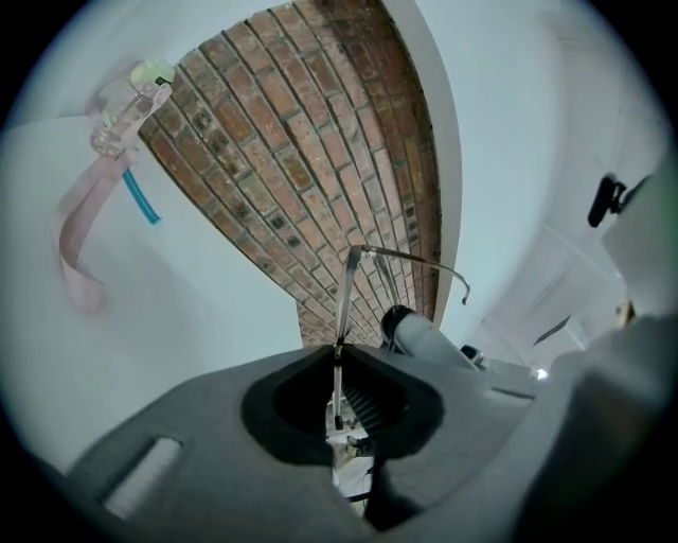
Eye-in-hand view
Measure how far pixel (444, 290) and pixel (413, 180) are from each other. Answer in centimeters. That's roughly 72.6 cm.
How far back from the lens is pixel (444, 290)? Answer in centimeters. It's 90.9 cm away.
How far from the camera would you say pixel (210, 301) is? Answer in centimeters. Pixel (210, 301) sits about 26.2 cm away.
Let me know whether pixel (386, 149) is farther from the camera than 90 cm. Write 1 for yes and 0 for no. 0
